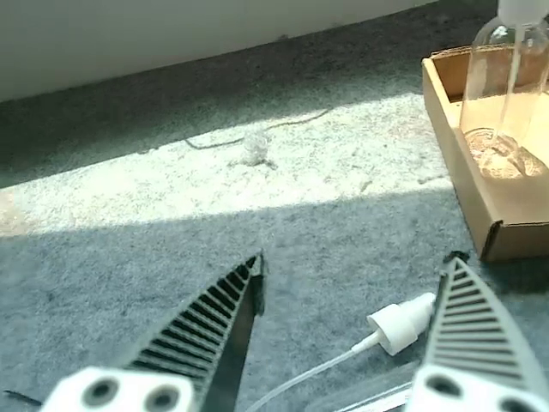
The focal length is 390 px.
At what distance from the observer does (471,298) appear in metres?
0.100

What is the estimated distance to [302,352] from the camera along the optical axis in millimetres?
227

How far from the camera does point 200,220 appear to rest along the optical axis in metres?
0.304

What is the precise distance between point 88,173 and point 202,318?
0.315 m

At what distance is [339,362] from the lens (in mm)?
220

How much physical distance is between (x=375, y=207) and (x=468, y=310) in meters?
0.180

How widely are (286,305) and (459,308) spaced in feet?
0.518

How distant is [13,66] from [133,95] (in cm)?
15.5

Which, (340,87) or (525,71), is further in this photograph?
(340,87)

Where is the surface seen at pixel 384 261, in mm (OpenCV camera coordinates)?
(71, 36, 248)

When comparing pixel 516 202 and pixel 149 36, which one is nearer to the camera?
pixel 516 202

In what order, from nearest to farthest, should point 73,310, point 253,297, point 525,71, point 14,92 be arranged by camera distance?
1. point 253,297
2. point 525,71
3. point 73,310
4. point 14,92

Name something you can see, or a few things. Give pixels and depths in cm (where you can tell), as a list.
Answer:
- capped bottle [506,95]: 21.8 cm
- thin cord [211,147]
- grey carpet [129,258]: 29.8 cm
- box [493,215]: 20.3 cm

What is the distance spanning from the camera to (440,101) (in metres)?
0.265

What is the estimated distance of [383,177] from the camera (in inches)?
11.31

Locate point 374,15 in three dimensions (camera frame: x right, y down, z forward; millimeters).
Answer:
(105, -199, 407)

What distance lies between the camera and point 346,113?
0.336 meters

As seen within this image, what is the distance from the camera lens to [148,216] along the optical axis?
12.58 inches
